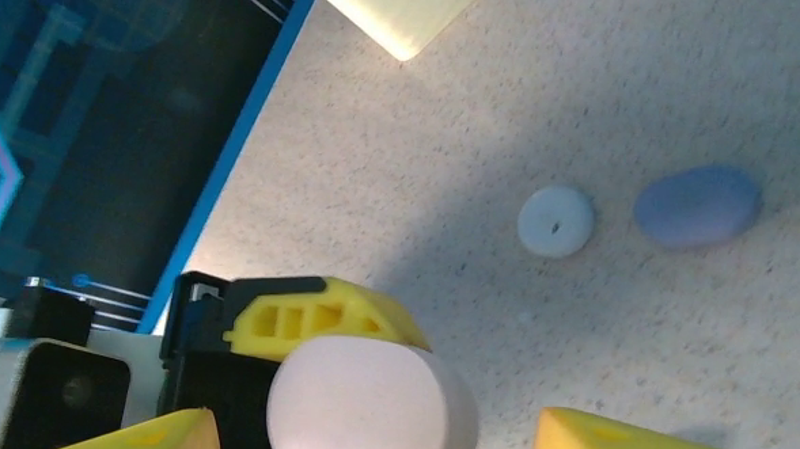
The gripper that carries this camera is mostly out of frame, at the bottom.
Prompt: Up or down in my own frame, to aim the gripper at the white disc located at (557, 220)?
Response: down

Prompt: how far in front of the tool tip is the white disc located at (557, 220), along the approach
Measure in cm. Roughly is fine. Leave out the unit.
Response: 24

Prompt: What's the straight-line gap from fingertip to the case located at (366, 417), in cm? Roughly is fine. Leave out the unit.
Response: 4

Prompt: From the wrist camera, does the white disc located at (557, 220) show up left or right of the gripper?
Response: right

